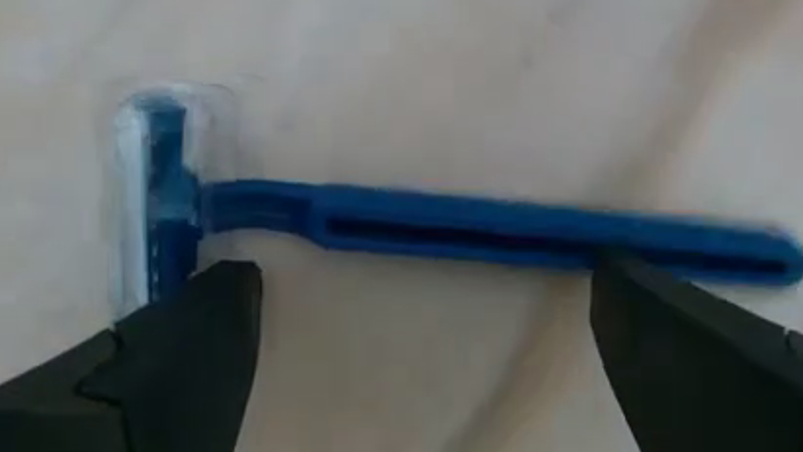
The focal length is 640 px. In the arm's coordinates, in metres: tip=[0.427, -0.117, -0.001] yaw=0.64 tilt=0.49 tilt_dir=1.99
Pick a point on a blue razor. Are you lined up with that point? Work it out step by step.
Blue razor: at (477, 227)
Spot straight below the gripper: (422, 271)
Error right in the image ≈ 0.010 m
Error up in the image ≈ 0.008 m
Image right, in the arm's axes = (cos(yaw), sin(yaw)) = (cos(0.64), sin(0.64)) = (0.802, 0.597)
Image up, in the arm's axes = (-sin(yaw), cos(yaw)) = (-0.597, 0.802)
Move = error right × image right + error up × image up = 0.010 × (0.802, 0.597) + 0.008 × (-0.597, 0.802) = (0.003, 0.012) m
Goal = tip + move = (0.427, -0.117) + (0.003, 0.012) = (0.430, -0.105) m
Distance to move = √(0.003² + 0.012²) = 0.012 m
Lined up (within 0.02 m)? 0.012 < 0.02, so yes
